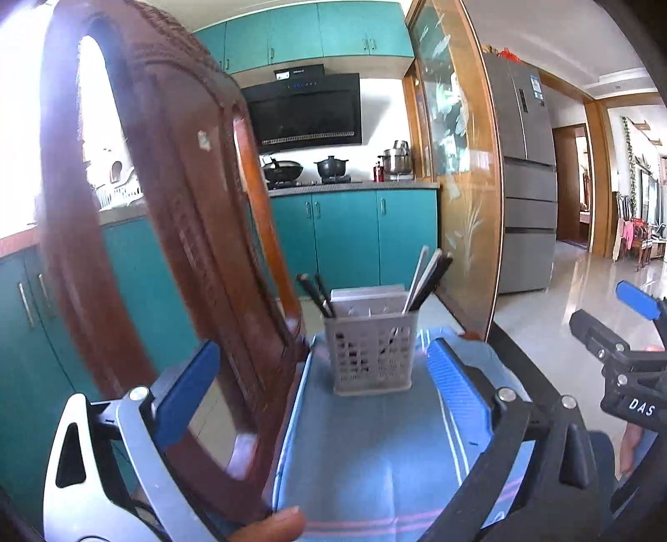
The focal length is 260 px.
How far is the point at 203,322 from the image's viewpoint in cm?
20.7

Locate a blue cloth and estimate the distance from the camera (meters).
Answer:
[367, 450], 0.273 meters

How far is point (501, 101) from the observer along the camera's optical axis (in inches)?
43.47

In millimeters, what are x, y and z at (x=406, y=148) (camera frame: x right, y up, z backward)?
(640, 917, -1731)

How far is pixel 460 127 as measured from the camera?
104.9 centimetres

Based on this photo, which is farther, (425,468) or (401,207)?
(401,207)

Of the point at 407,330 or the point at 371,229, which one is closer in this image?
the point at 407,330

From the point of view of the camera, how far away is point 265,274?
1.173 feet

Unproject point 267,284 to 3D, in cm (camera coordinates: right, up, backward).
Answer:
(-7.8, -2.3, -36.2)

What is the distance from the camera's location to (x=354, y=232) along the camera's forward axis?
161.4 centimetres

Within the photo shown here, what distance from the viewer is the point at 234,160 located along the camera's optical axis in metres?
0.323

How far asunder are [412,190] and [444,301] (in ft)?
2.430

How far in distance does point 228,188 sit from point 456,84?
4.446ft

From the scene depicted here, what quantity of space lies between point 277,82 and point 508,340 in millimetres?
2164

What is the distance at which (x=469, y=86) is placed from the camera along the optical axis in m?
0.830

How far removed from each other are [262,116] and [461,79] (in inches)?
55.68

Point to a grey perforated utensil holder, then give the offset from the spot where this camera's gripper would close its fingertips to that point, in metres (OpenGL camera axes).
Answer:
[372, 352], offset (0.074, -0.089, -0.228)

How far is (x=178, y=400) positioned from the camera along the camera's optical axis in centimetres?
7.3

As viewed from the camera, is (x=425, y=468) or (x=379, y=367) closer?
(x=425, y=468)
